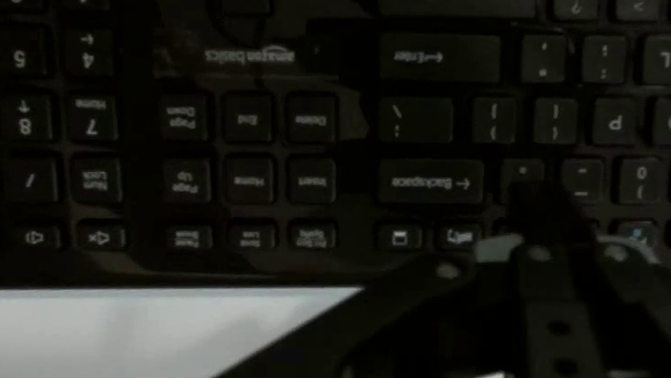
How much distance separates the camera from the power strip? Not in the image.
How far back from the lens is the backspace key? 203 mm.
